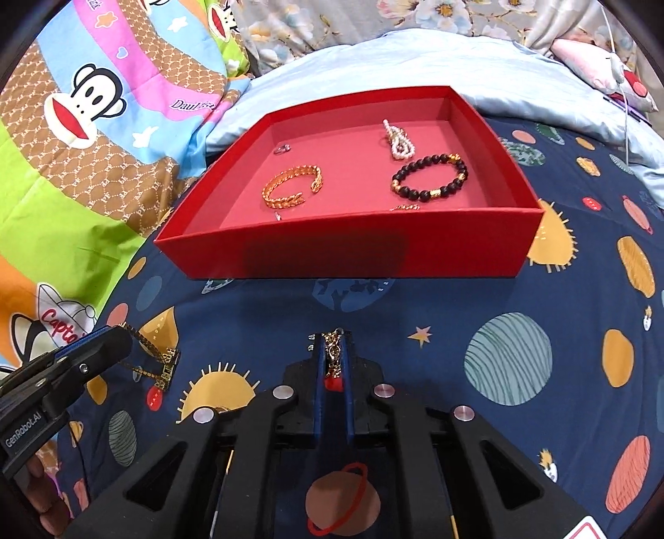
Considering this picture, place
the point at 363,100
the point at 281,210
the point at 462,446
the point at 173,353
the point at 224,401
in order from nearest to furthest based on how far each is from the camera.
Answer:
the point at 462,446, the point at 224,401, the point at 173,353, the point at 281,210, the point at 363,100

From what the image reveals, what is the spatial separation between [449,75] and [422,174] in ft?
0.972

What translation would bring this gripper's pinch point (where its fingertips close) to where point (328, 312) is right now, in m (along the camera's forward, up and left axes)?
(0.015, 0.017, 0.004)

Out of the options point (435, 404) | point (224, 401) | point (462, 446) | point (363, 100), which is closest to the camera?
point (462, 446)

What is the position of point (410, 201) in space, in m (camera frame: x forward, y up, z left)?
(0.181, 0.058, -0.058)

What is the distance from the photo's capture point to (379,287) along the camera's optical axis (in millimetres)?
143

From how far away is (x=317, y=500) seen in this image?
88 mm

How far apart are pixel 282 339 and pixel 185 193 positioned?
13.21 inches

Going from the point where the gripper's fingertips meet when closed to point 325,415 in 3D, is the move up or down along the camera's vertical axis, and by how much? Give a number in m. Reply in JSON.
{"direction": "down", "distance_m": 0.031}

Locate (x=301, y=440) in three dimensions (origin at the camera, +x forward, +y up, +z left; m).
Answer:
(0.065, -0.048, 0.010)

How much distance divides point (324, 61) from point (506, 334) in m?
0.922

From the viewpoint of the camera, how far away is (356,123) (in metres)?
0.284

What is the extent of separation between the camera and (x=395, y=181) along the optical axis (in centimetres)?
19.0

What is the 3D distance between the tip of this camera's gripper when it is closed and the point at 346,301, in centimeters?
2.9

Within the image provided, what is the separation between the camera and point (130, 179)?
30.5 cm

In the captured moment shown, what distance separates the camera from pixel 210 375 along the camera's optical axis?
142 millimetres

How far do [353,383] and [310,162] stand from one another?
0.239m

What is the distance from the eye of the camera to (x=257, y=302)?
0.163 m

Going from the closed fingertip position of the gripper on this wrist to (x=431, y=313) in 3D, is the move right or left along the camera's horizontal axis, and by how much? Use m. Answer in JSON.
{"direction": "right", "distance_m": 0.050}

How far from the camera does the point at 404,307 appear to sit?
0.438ft

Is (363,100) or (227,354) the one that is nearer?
(227,354)

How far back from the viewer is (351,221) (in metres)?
0.113

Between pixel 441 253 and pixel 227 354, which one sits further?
pixel 227 354

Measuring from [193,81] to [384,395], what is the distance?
73.9 cm

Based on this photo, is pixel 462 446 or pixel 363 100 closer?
pixel 462 446

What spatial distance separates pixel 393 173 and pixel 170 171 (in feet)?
1.080

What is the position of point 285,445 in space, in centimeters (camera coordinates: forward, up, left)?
(6.7, -5.1, 1.5)
